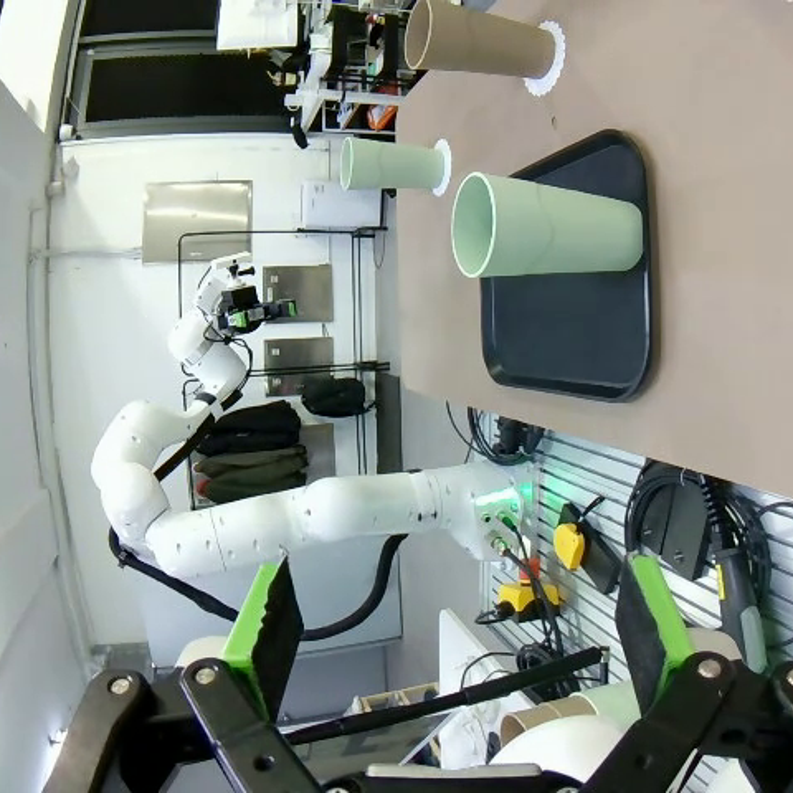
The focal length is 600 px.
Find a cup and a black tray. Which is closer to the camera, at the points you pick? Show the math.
Cup: at (516, 227), depth ~ 44.6 cm
Black tray: at (564, 334), depth ~ 65.0 cm
Comparison: 44.6 < 65.0
Closer: cup
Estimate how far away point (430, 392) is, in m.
1.057
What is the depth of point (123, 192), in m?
3.757
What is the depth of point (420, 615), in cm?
409.9
